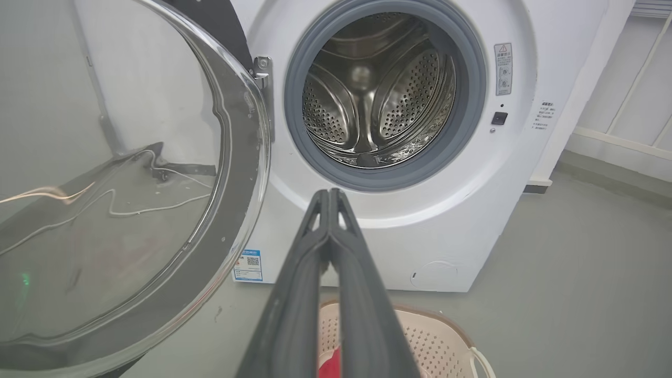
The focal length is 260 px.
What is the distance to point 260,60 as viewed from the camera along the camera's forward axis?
0.406 m

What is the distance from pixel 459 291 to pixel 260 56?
2.341ft

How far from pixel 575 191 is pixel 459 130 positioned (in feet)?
4.228

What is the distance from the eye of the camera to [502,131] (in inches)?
18.20

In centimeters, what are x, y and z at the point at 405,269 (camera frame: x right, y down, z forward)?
(17.1, 21.4, 62.1)

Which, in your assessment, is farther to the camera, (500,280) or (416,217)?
(500,280)

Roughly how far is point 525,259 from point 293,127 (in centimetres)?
87.6

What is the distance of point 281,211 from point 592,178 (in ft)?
5.781

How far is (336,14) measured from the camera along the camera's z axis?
38.1cm

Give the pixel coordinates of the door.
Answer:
(230, 157)

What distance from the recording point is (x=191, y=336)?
1.811 ft

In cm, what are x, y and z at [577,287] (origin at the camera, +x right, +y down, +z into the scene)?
(73.8, 32.1, 73.8)

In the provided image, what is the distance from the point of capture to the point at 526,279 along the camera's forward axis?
0.763 meters

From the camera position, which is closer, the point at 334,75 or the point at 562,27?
the point at 562,27

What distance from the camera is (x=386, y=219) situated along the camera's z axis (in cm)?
55.5

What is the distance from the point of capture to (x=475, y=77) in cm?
41.8

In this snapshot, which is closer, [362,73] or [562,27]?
[562,27]

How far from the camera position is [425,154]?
521mm
